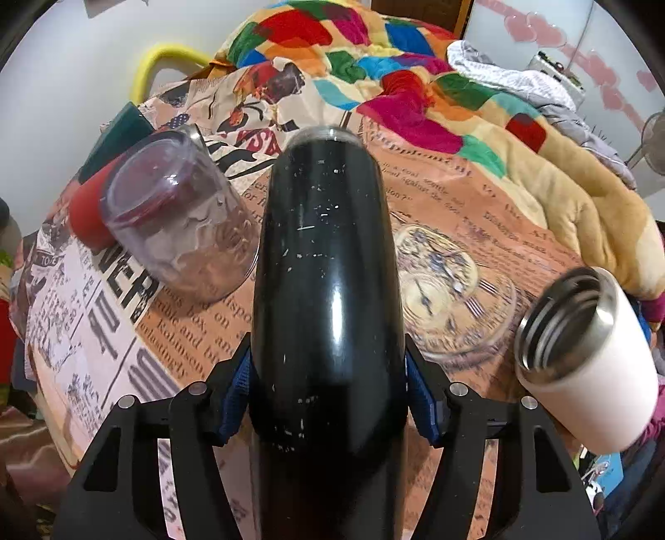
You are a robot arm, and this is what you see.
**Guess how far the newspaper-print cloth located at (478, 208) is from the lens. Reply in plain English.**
The newspaper-print cloth located at (478, 208) has a depth from the camera of 26.4cm.

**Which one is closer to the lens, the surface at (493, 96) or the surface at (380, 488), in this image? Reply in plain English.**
From the camera's viewpoint, the closer of the surface at (493, 96) and the surface at (380, 488) is the surface at (380, 488).

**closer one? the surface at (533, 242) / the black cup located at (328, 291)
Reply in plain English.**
In the comparison between the surface at (533, 242) and the black cup located at (328, 291), the closer to the camera is the black cup located at (328, 291).

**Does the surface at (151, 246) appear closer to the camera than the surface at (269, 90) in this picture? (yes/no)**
Yes

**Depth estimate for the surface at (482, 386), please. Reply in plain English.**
In camera coordinates, the surface at (482, 386) has a depth of 12.6cm.

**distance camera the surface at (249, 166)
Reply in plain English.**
Along the camera's viewing axis, the surface at (249, 166) is 18.6cm out.

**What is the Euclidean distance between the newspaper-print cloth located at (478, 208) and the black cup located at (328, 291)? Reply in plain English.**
The segment joining the newspaper-print cloth located at (478, 208) and the black cup located at (328, 291) has a length of 27.2cm.

